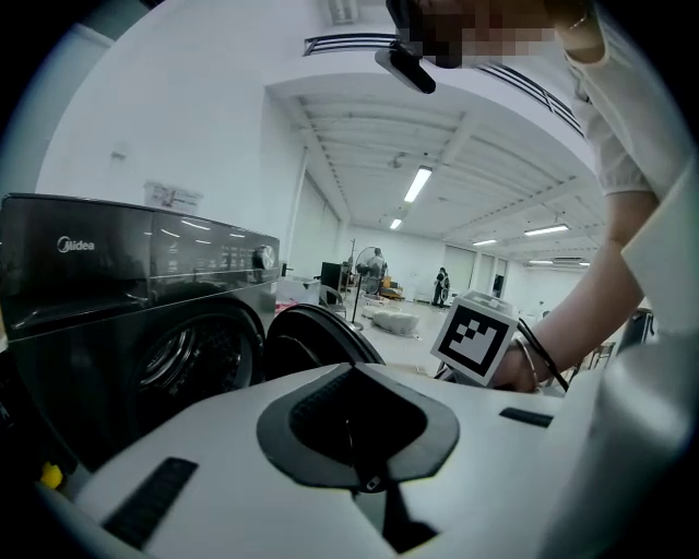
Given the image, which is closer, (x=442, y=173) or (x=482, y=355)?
(x=482, y=355)

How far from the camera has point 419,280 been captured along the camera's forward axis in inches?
199.34

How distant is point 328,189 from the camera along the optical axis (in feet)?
11.036

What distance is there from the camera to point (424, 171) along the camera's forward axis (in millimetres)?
1943

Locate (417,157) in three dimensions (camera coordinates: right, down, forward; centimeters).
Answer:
(106.3, -190.8, 205.5)

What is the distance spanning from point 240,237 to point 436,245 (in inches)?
224.55

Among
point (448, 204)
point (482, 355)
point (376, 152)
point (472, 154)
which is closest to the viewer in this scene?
point (482, 355)

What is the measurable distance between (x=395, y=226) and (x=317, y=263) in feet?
8.942

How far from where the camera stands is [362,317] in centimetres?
346.8

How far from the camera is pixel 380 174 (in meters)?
2.776

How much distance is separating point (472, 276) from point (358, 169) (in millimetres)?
4895

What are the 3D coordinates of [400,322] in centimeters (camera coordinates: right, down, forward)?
(92.2, 73.2, 279.8)

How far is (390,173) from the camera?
2677mm

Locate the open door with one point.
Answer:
[316, 344]

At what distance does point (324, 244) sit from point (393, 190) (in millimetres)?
2242

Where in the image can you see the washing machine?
[130, 317]

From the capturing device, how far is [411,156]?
2075 millimetres

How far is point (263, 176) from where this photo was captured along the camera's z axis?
4.589 ft
